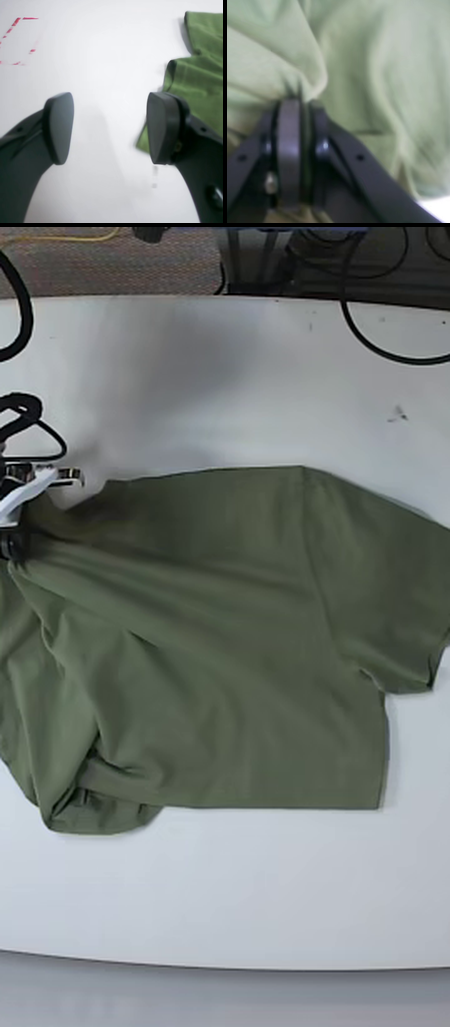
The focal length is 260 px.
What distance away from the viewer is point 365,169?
0.078 meters

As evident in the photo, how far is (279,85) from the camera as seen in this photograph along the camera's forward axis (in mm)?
123

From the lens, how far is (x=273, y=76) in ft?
0.406

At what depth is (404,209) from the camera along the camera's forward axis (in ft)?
0.208

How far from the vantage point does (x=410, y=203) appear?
66mm

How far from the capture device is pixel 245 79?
12.1 centimetres

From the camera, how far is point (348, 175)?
0.078 m

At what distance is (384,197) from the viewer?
67mm
